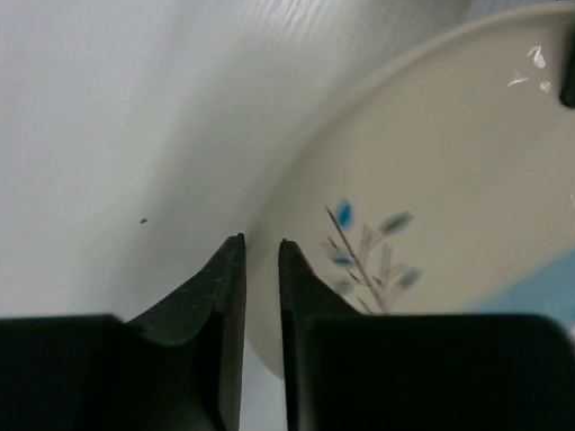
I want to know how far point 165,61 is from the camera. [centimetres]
20.8
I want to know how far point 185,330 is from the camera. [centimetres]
7.4
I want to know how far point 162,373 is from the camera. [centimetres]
4.9
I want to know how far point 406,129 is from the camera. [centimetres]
15.8
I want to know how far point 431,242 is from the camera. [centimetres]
19.3
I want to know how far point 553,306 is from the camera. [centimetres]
24.4
